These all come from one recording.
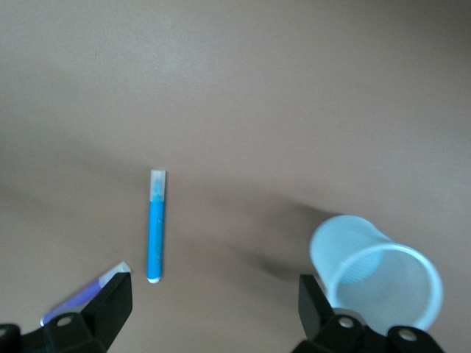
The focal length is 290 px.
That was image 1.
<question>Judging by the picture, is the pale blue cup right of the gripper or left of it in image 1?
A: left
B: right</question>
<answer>B</answer>
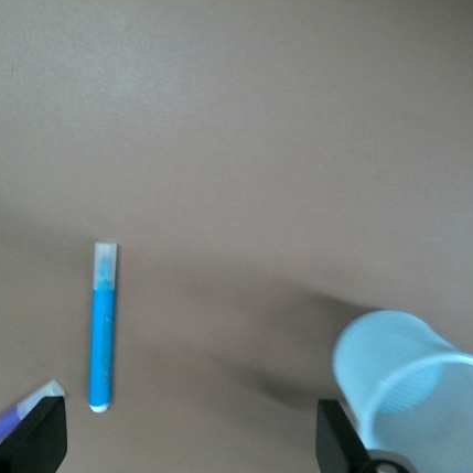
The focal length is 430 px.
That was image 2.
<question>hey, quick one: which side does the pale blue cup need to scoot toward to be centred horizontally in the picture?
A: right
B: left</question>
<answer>B</answer>
